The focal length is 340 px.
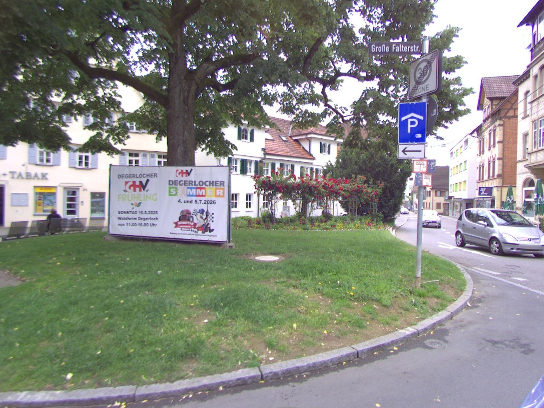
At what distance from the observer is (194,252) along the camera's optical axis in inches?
273

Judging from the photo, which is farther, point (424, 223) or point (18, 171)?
point (424, 223)

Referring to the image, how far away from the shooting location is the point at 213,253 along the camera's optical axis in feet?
22.4

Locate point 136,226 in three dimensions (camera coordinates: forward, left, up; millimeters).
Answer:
(8959, 3493, -557)

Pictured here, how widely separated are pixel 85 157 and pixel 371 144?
20334 mm

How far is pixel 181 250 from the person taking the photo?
7.43 meters

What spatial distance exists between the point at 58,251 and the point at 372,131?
10286 mm

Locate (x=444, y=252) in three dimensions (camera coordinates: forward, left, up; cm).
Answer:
(992, -520, -141)

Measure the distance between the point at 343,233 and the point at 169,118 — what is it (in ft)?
24.5

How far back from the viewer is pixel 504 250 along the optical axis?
35.6 ft

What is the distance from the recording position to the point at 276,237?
1050 centimetres

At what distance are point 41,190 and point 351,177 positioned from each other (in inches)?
797

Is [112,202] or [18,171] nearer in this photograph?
[112,202]

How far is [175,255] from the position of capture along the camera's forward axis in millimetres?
6662

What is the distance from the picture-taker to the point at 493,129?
35388mm

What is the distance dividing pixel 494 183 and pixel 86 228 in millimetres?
38047

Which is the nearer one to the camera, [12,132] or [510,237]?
[12,132]

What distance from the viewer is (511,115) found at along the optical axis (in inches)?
1263

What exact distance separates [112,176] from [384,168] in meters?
18.3

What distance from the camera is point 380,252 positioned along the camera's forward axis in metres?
8.04

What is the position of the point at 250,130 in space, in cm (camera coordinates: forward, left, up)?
(2673, 165, 563)

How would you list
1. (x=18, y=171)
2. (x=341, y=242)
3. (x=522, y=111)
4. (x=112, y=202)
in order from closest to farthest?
(x=112, y=202) → (x=341, y=242) → (x=18, y=171) → (x=522, y=111)

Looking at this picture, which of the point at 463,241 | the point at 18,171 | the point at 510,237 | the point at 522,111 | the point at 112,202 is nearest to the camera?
the point at 112,202
